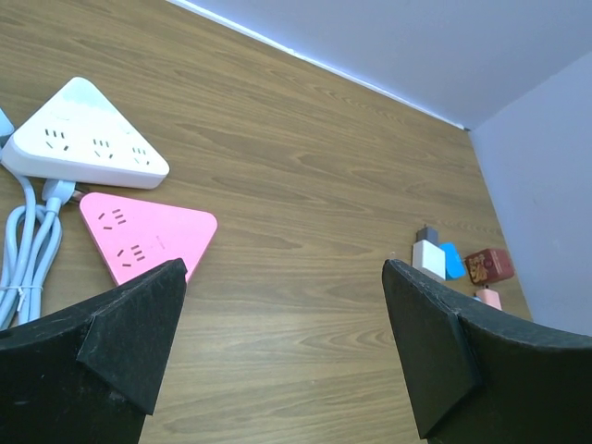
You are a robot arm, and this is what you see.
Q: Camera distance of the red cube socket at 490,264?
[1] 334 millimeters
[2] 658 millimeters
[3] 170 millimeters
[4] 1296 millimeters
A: [2]
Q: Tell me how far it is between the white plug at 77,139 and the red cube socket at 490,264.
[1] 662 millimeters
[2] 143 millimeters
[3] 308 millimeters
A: [1]
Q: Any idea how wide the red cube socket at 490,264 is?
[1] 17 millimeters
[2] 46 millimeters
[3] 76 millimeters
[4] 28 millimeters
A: [3]
